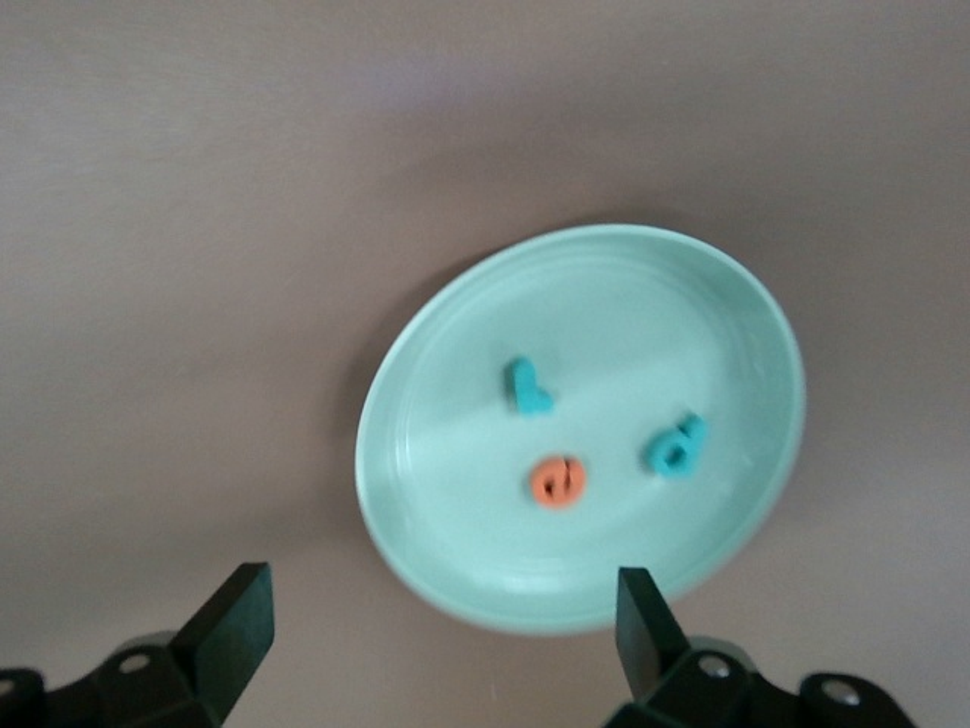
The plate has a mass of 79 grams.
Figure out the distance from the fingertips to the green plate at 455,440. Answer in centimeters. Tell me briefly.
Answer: Close to 10.5 cm.
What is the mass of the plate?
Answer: 79 grams
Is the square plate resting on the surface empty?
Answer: The plate is round rather than square, and it is not empty.
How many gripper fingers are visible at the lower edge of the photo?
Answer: Two gripper fingers
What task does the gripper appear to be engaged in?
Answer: Possibly picking up or placing small letter-shaped pieces
